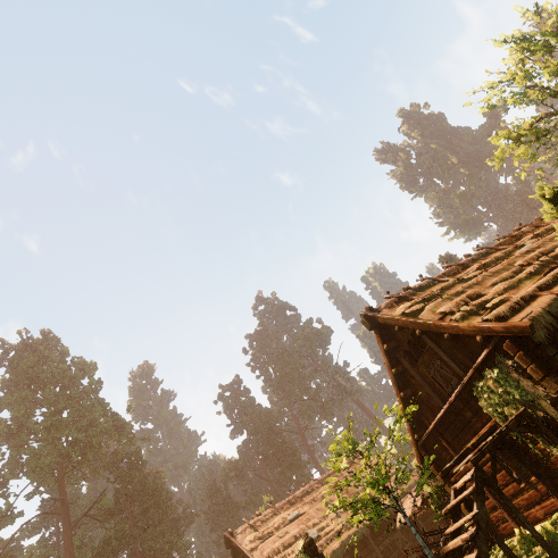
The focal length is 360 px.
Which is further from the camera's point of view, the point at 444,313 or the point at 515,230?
the point at 515,230

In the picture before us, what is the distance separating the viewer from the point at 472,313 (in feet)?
34.2

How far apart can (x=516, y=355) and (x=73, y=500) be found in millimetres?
80831

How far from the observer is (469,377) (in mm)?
10609

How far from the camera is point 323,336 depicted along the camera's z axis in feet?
256

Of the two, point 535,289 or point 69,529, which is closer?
point 535,289

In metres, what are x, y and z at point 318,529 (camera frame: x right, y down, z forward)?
(2.64, 15.34, 23.86)

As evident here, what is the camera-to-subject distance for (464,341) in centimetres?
1091

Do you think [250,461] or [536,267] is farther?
[250,461]

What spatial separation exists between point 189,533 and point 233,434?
100ft

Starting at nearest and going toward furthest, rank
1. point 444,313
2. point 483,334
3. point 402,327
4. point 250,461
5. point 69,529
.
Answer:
point 483,334 → point 444,313 → point 402,327 → point 69,529 → point 250,461

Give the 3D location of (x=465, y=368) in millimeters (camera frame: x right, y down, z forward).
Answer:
(5957, 2808, 11326)

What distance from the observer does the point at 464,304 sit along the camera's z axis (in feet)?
37.7

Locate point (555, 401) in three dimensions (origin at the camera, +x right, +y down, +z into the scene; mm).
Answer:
(6731, 2955, 8543)

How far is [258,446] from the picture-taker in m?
67.7

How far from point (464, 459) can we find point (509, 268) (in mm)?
7159

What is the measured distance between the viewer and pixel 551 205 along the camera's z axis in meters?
9.11

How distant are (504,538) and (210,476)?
81.9 meters

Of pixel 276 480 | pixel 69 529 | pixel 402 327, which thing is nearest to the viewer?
pixel 402 327

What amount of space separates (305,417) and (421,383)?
6300 cm

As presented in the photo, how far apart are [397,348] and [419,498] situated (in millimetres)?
9729

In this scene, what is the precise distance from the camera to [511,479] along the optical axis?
10920 mm

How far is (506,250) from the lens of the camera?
49.4 feet
